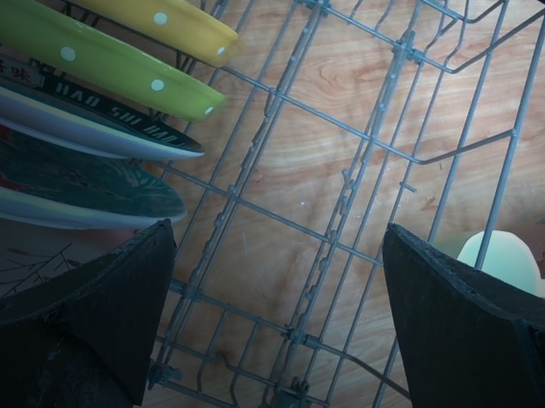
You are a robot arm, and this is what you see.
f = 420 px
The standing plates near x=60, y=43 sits 14.4cm from the gripper's fingertips.
